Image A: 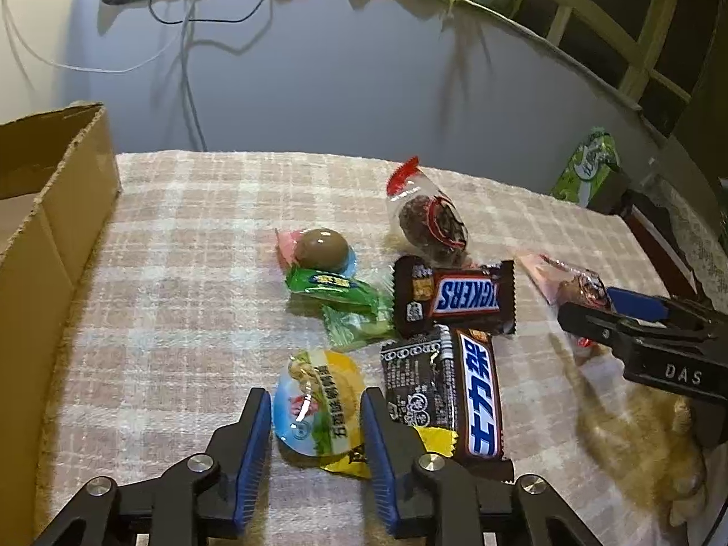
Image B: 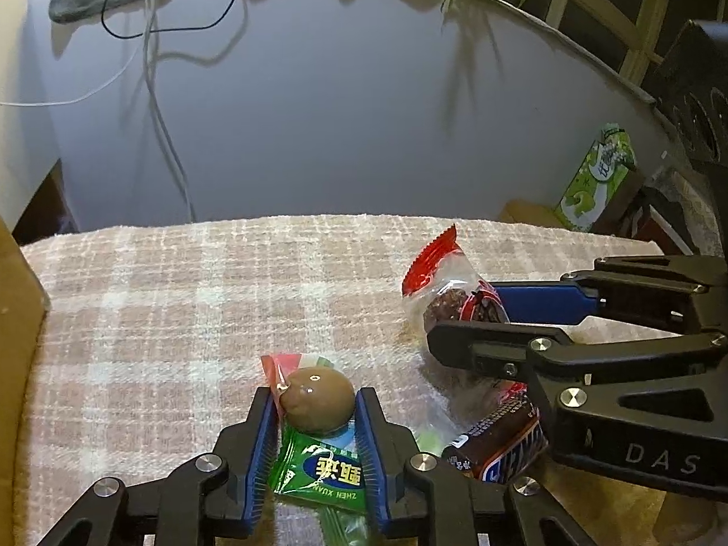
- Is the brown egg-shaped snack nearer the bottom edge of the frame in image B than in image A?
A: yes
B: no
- A
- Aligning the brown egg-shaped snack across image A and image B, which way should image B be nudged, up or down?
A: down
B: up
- B
